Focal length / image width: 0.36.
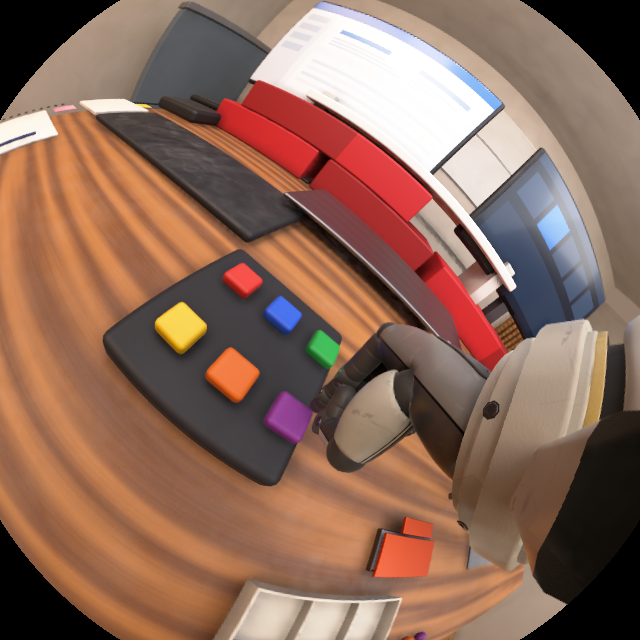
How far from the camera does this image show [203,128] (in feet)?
1.642

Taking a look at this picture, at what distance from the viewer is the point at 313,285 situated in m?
0.327

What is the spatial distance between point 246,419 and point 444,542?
336 mm

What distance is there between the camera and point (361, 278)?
44.9cm

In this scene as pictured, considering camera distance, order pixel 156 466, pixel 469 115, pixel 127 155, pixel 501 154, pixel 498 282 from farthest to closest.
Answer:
pixel 501 154 → pixel 498 282 → pixel 469 115 → pixel 127 155 → pixel 156 466

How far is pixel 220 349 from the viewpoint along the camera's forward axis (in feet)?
0.513

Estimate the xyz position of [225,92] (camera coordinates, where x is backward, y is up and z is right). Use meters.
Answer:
(-1.099, 1.913, -0.795)

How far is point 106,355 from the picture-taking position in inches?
4.49

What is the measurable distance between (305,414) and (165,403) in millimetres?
97

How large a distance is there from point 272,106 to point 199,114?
253 millimetres

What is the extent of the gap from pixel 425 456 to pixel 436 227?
194.5cm

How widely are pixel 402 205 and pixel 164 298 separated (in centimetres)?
65.3

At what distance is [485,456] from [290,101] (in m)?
0.860

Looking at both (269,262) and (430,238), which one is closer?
(269,262)

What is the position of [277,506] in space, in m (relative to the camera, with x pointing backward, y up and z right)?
(-0.130, -0.142, -0.032)

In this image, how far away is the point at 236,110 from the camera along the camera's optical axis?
0.527 metres

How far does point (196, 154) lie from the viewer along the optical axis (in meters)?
0.325

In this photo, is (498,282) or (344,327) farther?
(498,282)

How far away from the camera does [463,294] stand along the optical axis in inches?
24.77

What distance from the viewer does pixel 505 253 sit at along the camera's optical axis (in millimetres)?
576

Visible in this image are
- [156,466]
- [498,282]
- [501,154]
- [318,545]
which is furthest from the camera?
[501,154]

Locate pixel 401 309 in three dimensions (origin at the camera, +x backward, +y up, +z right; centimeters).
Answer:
(-49.1, 2.4, 18.4)
